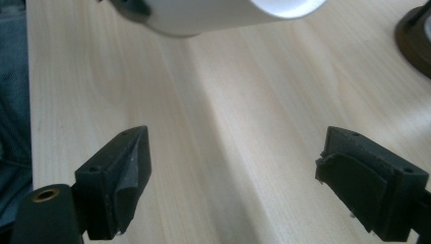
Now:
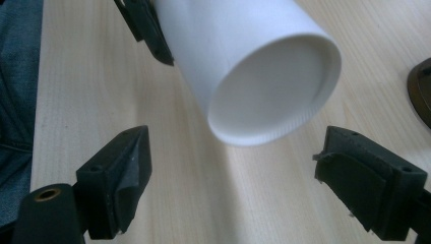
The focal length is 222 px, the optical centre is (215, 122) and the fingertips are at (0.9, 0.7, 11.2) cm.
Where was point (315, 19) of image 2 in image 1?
out of view
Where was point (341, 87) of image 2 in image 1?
[327, 51]
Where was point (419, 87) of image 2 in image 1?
[407, 38]
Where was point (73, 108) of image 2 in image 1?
[66, 108]
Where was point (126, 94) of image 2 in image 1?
[117, 91]
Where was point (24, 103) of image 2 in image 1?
[23, 120]
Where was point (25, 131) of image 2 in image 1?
[28, 148]
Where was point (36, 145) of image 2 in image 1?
[34, 148]
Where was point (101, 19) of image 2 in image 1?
[83, 24]
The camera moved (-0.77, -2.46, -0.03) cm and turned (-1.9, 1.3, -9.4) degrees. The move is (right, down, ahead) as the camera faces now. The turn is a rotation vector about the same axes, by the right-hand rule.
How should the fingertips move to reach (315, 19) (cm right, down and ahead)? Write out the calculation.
Match in image 1: out of view, so can't triangulate
Depth ≈ 25.1 cm
Right of the camera ≈ 11.5 cm
Down from the camera ≈ -11.7 cm
From the fingertips = (right, down, depth) − fingertips = (11.5, -11.7, 25.1) − (0.9, 0.7, 11.2) = (10.6, -12.4, 13.9) cm
Between the fingers? no
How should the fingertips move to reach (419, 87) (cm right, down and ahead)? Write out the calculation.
Match in image 1: (407, 38)
Lens distortion: small
Without the rotation = (407, 38) rotated by (1.9, -1.3, 9.4) degrees = (412, 63)
Parallax in y = 63 − 87 = -24 px
Pixels from centre = 63 − 122 = -59 px
Depth = (focal length × move down − pixels from centre × move ahead) / parallax = (222 × (-2.46) − (-59) × (-0.03)) / (-24) = (-546.12 − 1.77) / (-24) = -547.89 / (-24) = 22.8 cm
Right of the camera ≈ 21.2 cm
Down from the camera ≈ -3.5 cm
From the fingertips = (right, down, depth) − fingertips = (21.2, -3.5, 22.8) − (0.9, 0.7, 11.2) = (20.3, -4.2, 11.6) cm
Between the fingers? no
